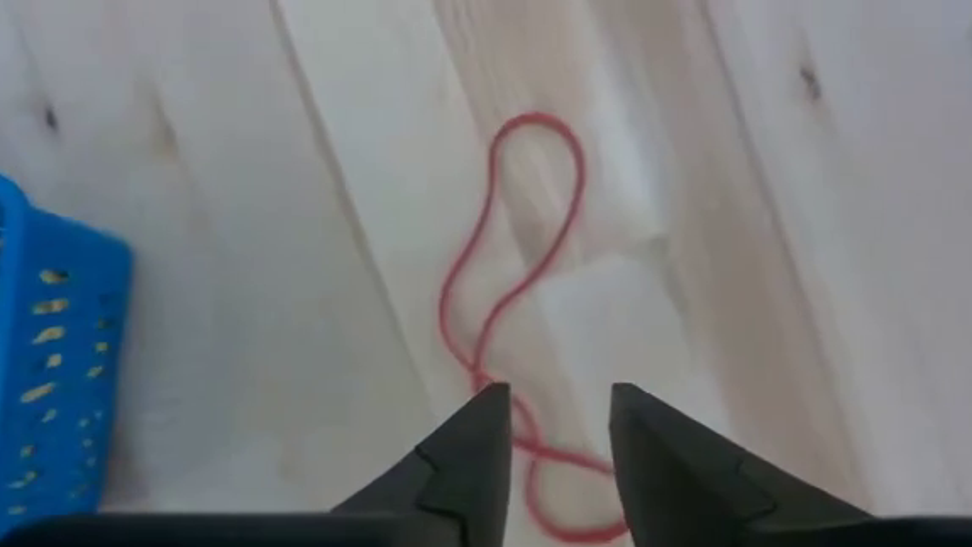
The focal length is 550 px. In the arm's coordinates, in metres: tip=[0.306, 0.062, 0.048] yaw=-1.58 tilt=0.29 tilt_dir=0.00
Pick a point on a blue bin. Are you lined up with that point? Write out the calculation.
Blue bin: pixel (61, 271)
Where the gripper would land: (545, 354)
Gap right in the picture ≈ -0.116 m
Gap up in the picture ≈ 0.025 m
Picture right, in the arm's axes = (cos(yaw), sin(yaw)) = (cos(-1.58), sin(-1.58)) = (-0.009, -1.000)
Picture up, in the arm's axes = (-sin(yaw), cos(yaw)) = (1.000, -0.009)
Move = gap right · picture right + gap up · picture up = -0.116 · (-0.009, -1.000) + 0.025 · (1.000, -0.009) = (0.026, 0.116) m
New position = tip + move = (0.306, 0.062) + (0.026, 0.116) = (0.332, 0.178) m
Length of the move = √(0.026² + 0.116²) = 0.119 m
Lined up (within 0.02 m)? 0.119 ≥ 0.02, so no
